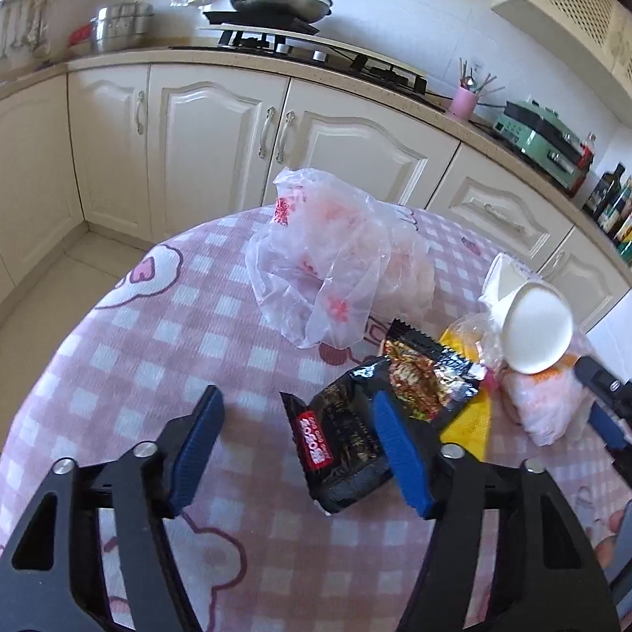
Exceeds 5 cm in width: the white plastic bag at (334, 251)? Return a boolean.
true

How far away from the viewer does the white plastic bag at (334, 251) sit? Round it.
Looks like 0.15 m.

